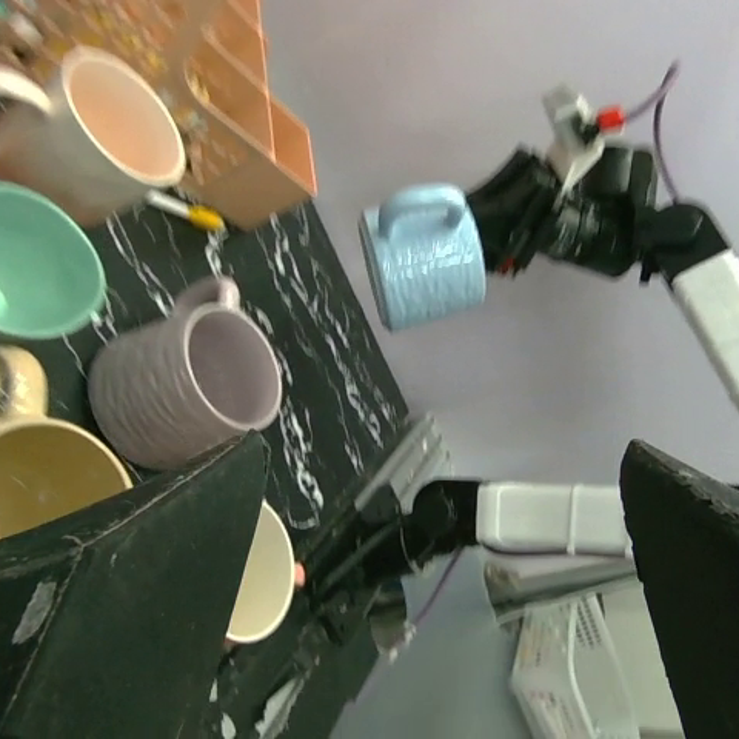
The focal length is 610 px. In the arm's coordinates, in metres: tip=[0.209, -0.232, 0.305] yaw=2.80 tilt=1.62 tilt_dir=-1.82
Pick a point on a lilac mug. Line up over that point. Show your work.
Lilac mug: at (188, 381)
Spot straight below the gripper: left of the picture
Error right in the picture ~ 0.053 m
Error up in the picture ~ 0.166 m
Picture right, in the arm's axes = (cos(yaw), sin(yaw)) = (cos(2.80), sin(2.80)) = (-0.942, 0.335)
Picture up, in the arm's axes = (-sin(yaw), cos(yaw)) = (-0.335, -0.942)
Move = error right * picture right + error up * picture up = 0.053 * (-0.942, 0.335) + 0.166 * (-0.335, -0.942) = (-0.106, -0.139) m
Target = tip + move = (0.209, -0.232) + (-0.106, -0.139) = (0.103, -0.371) m
Distance to move = sqrt((-0.106)**2 + (-0.139)**2) = 0.175 m
Lined up to begin with (within 0.02 m)? 0.175 >= 0.02, so no
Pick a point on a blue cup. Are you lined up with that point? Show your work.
Blue cup: at (421, 242)
Spot straight below the gripper: left of the picture
Error right in the picture ~ 0.107 m
Error up in the picture ~ 0.311 m
Picture right, in the arm's axes = (cos(yaw), sin(yaw)) = (cos(2.80), sin(2.80)) = (-0.942, 0.335)
Picture up, in the arm's axes = (-sin(yaw), cos(yaw)) = (-0.335, -0.942)
Move = error right * picture right + error up * picture up = 0.107 * (-0.942, 0.335) + 0.311 * (-0.335, -0.942) = (-0.205, -0.257) m
Target = tip + move = (0.209, -0.232) + (-0.205, -0.257) = (0.004, -0.489) m
Distance to move = sqrt((-0.205)**2 + (-0.257)**2) = 0.329 m
Lined up (within 0.02 m)? 0.329 >= 0.02, so no
